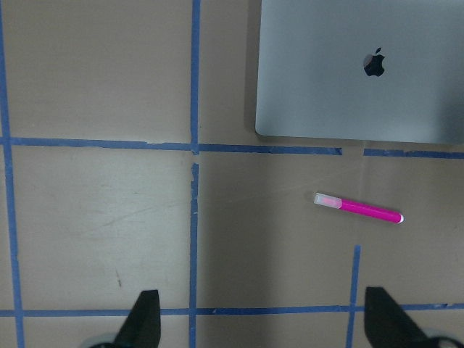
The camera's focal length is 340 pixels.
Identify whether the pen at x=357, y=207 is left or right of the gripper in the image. Going by the photo, right.
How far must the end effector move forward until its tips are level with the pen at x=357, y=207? Roughly 307 mm.
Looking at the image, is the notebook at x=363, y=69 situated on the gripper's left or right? Right!
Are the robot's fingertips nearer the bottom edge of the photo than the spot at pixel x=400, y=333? No.
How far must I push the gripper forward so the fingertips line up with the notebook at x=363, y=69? 303 mm forward.
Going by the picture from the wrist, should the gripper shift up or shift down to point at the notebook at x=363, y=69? Move up in the image.
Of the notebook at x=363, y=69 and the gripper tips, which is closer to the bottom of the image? The gripper tips are nearer the bottom of the image than the notebook at x=363, y=69.
